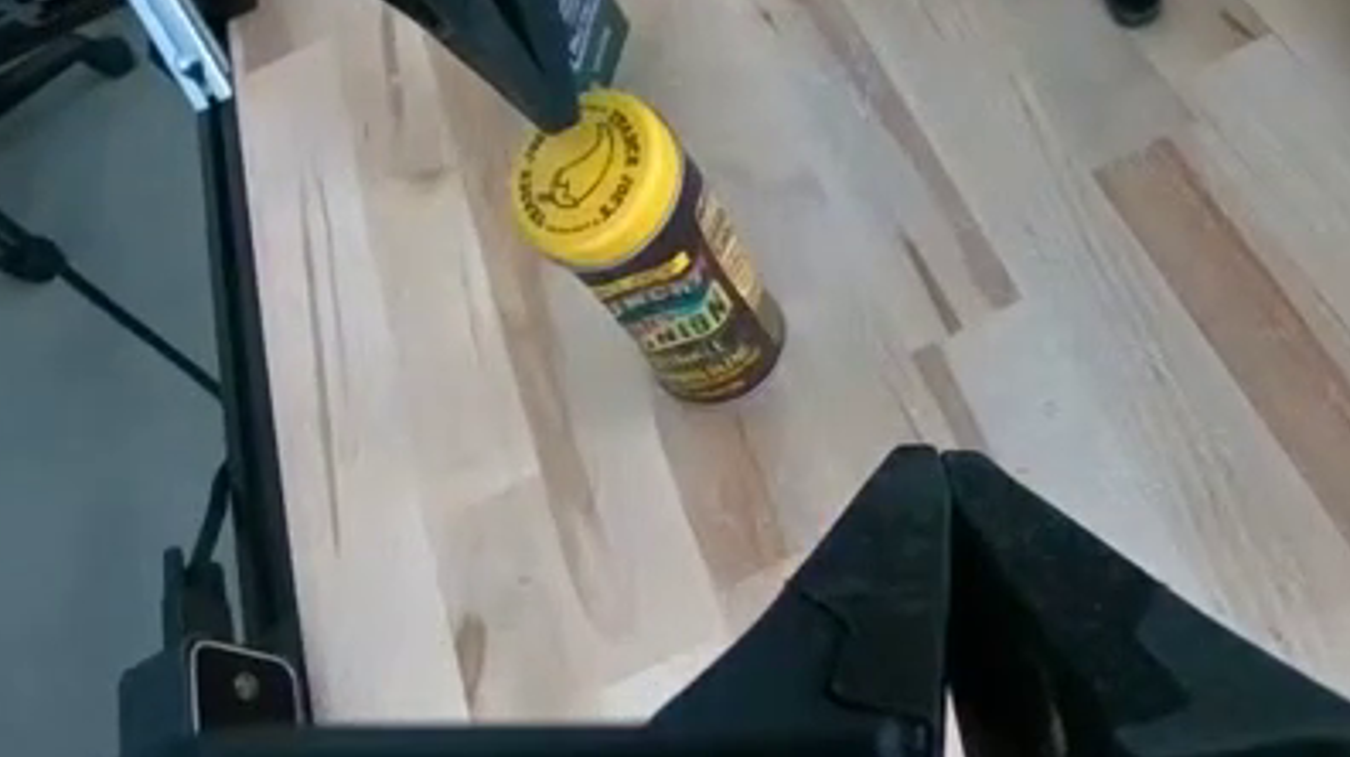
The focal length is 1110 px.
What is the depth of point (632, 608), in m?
0.355
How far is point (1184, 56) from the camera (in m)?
0.409
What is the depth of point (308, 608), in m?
0.382
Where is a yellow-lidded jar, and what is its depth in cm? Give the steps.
Pixel: (618, 213)
Edge pixels: (601, 302), (711, 200)
Size in the image = √((711 − 601)² + (302 − 200)²) = 150 px
True size ≈ 4.3 cm
Distance from the camera = focal length × true size ÷ size in the image = 1110 × 4.3 ÷ 150 = 31.8 cm
